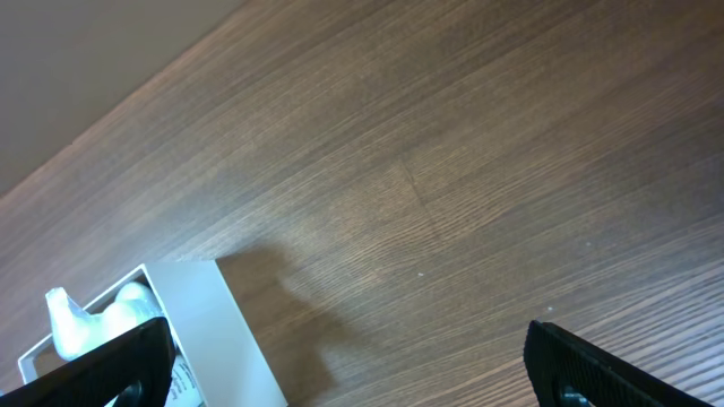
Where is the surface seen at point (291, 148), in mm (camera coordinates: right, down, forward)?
(-78, -62, 424)

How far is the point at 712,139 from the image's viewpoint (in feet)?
1.029

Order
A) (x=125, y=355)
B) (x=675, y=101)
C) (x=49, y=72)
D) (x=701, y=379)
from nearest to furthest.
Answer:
(x=125, y=355) < (x=701, y=379) < (x=675, y=101) < (x=49, y=72)

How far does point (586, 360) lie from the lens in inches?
2.88

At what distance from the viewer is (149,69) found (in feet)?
1.583

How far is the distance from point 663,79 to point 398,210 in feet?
0.881

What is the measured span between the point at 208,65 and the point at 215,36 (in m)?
0.039

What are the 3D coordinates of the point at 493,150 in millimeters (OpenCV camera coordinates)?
(133, -51, 362)

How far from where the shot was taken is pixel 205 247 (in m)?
0.441

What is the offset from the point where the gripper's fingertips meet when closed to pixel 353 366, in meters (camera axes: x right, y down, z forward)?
(-0.005, 0.134, 0.281)

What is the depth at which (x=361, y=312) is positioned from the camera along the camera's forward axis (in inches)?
14.93

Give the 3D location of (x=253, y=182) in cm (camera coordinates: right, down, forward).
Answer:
(-12.3, -2.3, 43.2)

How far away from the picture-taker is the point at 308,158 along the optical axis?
417 millimetres

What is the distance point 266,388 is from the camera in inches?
14.95

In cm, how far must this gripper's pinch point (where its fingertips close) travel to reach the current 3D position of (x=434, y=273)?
28.2

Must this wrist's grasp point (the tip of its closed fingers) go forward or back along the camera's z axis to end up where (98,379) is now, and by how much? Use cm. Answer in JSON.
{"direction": "back", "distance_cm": 2.9}

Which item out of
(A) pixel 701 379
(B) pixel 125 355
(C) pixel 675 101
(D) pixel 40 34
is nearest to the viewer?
(B) pixel 125 355

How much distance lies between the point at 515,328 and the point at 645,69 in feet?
0.876

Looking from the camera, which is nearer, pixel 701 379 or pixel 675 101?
pixel 701 379

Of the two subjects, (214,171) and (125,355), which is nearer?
(125,355)

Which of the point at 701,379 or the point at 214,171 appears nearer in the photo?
the point at 701,379

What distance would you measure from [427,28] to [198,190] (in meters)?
0.328

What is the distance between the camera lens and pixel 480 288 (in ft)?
1.150

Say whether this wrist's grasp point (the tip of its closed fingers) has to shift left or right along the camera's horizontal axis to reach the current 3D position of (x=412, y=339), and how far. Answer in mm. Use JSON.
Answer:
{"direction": "right", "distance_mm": 53}

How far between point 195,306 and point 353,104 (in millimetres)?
267

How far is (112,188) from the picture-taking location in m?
0.492

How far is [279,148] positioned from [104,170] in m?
0.268
